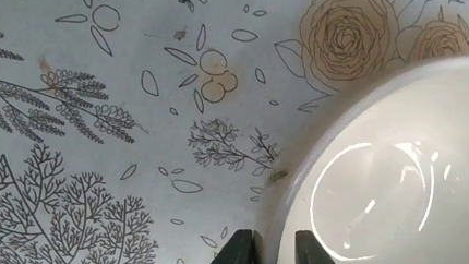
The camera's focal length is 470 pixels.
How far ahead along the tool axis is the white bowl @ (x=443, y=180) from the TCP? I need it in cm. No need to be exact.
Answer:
It's 4 centimeters.
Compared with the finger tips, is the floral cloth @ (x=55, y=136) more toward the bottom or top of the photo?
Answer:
The floral cloth @ (x=55, y=136) is closer to the top edge than the finger tips.
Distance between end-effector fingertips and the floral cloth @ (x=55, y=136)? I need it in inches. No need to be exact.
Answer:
About 3 inches straight-line.
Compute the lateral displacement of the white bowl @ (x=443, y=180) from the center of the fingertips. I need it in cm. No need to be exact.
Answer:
My estimate is 7 centimeters right.
